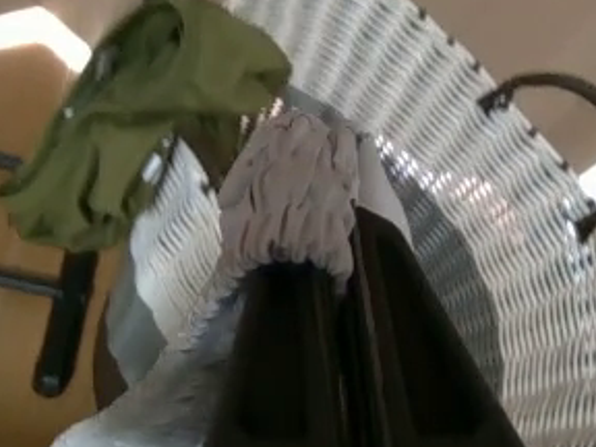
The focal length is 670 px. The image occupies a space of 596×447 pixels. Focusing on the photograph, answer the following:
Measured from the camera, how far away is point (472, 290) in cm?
66.8

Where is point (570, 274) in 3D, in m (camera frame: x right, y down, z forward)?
(0.228, 0.043, 0.566)

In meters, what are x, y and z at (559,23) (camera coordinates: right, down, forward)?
(0.358, -0.273, 0.939)

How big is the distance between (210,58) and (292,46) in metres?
0.305

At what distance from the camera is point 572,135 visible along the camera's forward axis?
3.387 ft

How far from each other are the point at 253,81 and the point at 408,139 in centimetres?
29.8

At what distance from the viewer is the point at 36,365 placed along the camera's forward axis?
70.2cm

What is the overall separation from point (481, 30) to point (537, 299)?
51.1 centimetres

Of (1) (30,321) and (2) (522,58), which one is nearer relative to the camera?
(1) (30,321)

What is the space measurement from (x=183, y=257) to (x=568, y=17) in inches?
28.72

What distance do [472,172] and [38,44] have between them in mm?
599

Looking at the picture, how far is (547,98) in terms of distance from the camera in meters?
0.986

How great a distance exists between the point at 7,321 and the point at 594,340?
0.598 m

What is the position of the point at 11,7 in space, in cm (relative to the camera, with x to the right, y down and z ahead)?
(-38.3, -28.7, 89.2)

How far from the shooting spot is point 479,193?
2.070ft

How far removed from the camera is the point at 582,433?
1.714ft

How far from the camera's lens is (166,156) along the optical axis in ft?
1.312

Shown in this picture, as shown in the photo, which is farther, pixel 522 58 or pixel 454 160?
pixel 522 58

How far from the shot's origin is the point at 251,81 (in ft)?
1.324

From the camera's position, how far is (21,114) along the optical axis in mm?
836

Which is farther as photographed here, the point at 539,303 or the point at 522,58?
the point at 522,58
